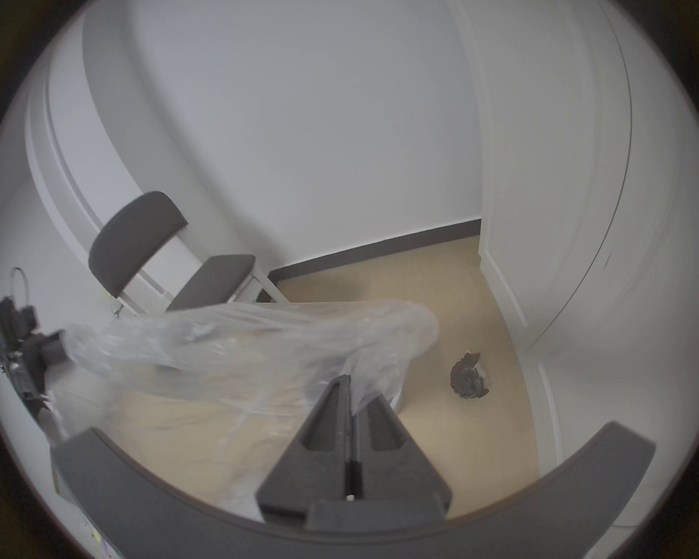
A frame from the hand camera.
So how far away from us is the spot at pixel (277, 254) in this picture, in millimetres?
977 millimetres

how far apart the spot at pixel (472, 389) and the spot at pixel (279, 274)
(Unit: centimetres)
105.1 centimetres

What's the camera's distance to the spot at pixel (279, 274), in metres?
1.080 metres

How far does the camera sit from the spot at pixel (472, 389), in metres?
0.324 metres

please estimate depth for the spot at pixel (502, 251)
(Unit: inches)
17.2 inches

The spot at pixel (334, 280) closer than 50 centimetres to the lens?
no

